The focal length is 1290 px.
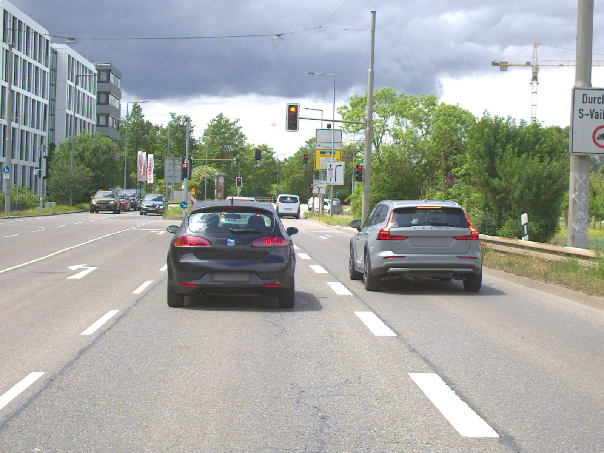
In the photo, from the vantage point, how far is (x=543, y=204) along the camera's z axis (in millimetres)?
28774

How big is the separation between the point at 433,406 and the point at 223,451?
2192mm

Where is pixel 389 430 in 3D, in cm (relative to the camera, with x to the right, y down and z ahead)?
(58, 136, 867)

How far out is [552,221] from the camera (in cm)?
2877

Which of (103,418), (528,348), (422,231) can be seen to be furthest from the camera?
(422,231)

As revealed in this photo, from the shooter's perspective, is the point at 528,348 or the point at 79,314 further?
the point at 79,314

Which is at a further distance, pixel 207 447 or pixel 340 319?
pixel 340 319

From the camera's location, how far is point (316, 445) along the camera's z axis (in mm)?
8073

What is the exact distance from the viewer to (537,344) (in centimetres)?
1376

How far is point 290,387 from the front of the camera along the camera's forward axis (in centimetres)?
1050

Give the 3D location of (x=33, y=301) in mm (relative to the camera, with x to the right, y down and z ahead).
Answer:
(-3827, 1062, 18383)

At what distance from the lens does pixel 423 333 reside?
580 inches

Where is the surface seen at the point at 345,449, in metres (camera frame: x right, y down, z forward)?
(0.27, 1.36, 7.95)

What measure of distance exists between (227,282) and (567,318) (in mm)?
4452

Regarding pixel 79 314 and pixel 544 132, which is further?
pixel 544 132

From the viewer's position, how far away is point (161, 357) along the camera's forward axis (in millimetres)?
12266

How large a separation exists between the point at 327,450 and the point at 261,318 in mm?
8428

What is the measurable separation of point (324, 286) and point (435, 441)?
1427cm

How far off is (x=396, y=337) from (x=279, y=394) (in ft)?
14.1

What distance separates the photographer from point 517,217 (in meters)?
29.7

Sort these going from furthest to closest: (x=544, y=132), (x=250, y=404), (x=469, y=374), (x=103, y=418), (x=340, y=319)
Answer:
(x=544, y=132), (x=340, y=319), (x=469, y=374), (x=250, y=404), (x=103, y=418)

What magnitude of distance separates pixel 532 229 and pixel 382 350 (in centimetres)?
1422

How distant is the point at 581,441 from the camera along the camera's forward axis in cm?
837
